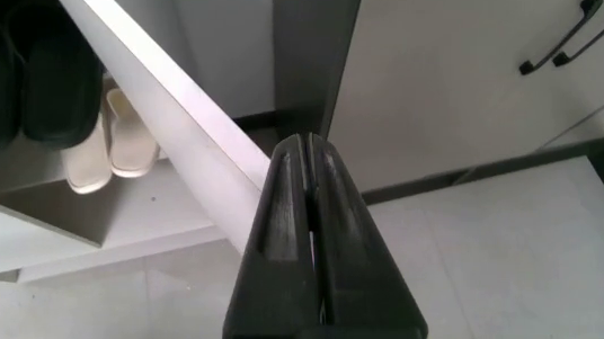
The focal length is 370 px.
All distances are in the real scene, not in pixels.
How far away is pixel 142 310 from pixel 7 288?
34.0 cm

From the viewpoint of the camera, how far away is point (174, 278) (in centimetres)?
86.4

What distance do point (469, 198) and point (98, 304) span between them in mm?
961

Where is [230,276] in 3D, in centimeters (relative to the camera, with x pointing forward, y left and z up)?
(87.0, 17.3, -25.6)

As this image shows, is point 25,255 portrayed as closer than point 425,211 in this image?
Yes

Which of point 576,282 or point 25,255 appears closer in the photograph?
point 25,255

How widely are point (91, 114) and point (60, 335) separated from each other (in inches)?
27.87

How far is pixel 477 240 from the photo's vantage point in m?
0.963

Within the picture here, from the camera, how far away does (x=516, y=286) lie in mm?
942

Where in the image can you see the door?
(180, 112)

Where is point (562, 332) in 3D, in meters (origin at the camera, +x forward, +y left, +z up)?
(0.924, -0.628, -0.395)

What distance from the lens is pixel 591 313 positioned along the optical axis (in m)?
0.946

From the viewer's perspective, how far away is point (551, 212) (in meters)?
1.000

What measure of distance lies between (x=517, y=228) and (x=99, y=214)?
101.8cm

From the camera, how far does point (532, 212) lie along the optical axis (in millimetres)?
993

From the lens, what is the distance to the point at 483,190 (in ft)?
3.269

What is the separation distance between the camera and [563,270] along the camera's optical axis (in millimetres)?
963

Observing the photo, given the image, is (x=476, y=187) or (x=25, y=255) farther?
(x=476, y=187)
